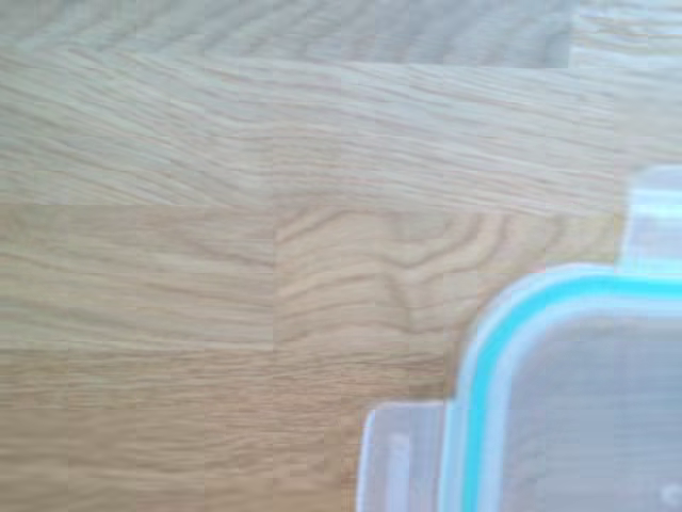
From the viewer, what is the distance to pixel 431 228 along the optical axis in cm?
22.7

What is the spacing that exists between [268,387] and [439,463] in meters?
0.068

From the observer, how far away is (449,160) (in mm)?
225

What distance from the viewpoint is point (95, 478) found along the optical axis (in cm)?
22.7

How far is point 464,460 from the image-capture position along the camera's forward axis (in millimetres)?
234

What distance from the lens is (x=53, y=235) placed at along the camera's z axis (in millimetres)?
219

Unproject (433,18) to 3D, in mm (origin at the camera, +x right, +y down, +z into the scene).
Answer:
(28, -83, 221)

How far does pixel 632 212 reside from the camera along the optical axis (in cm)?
23.1

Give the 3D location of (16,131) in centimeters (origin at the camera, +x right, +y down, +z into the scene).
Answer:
(-11.2, -4.3, 21.6)

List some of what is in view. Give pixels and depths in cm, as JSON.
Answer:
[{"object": "lid", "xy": [575, 405], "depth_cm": 23.4}]

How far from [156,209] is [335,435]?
0.334 feet

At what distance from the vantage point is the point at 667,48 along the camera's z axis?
22.6 centimetres

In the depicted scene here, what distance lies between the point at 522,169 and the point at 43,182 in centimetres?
16.5

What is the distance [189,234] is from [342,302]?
5.9cm

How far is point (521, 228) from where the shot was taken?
229 millimetres
